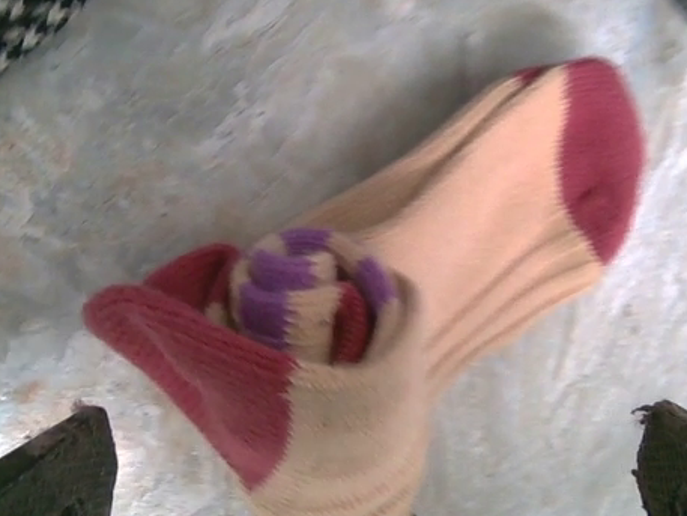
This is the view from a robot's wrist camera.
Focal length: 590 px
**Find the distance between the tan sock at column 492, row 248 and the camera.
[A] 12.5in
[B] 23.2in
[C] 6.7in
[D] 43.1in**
[C]

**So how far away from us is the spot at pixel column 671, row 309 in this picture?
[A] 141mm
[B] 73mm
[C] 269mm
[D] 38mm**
[C]

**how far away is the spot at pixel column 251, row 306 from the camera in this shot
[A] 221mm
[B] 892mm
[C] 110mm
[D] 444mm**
[C]

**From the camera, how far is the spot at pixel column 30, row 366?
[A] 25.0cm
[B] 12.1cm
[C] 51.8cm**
[B]

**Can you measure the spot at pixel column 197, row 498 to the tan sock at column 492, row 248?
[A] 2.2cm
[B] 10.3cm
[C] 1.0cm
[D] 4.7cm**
[B]

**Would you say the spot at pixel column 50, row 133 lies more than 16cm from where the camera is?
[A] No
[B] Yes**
[A]

